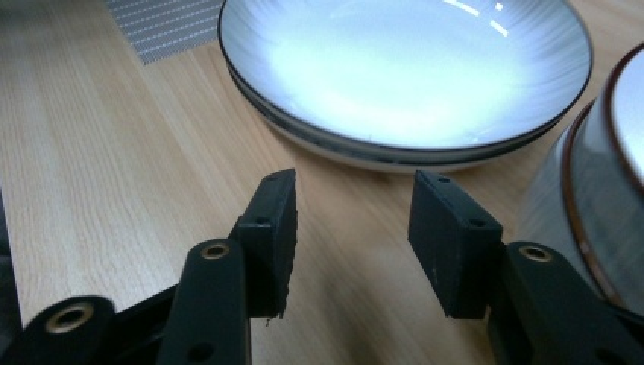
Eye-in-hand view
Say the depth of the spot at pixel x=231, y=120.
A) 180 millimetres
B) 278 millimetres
A)
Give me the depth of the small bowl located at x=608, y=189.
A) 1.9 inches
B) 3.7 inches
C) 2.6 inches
C)
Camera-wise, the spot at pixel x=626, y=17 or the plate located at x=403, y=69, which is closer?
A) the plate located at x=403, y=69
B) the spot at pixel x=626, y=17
A)
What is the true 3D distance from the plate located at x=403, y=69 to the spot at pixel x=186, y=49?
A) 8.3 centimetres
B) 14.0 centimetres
B)
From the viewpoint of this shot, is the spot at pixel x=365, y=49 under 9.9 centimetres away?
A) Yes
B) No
B)
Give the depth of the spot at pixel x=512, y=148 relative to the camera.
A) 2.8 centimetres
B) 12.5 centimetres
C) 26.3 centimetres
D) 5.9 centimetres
B)
